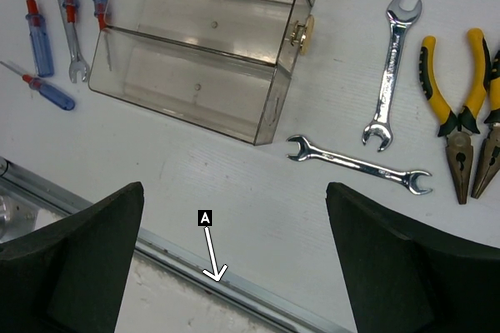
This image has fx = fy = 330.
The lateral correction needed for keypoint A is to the left.
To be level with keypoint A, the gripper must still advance 5.6 cm.
